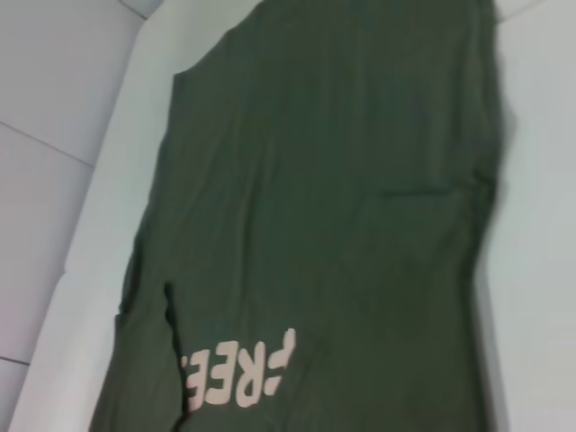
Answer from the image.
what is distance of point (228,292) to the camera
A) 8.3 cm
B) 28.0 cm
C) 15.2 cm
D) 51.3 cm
D) 51.3 cm

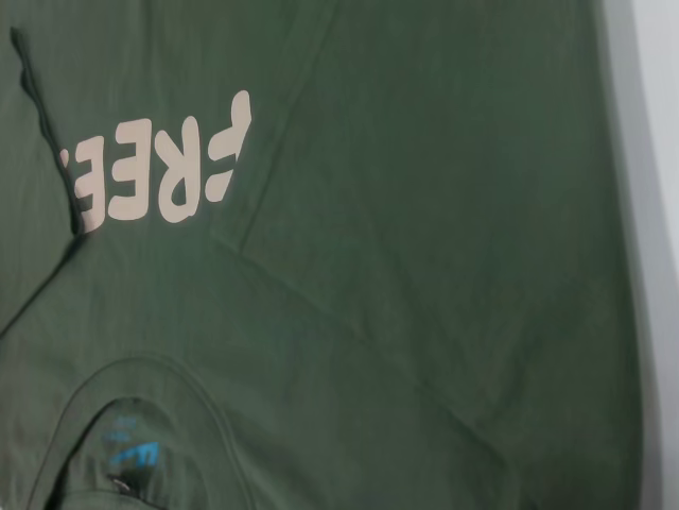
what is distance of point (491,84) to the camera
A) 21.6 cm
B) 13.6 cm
A) 21.6 cm

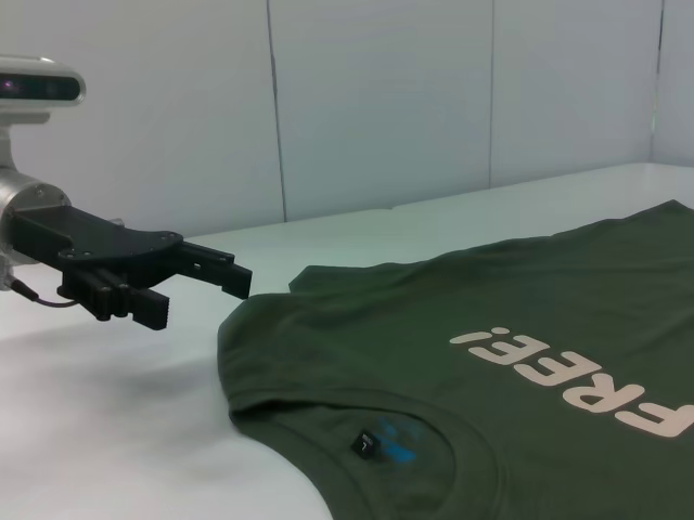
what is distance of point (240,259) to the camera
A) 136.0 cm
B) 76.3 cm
B) 76.3 cm

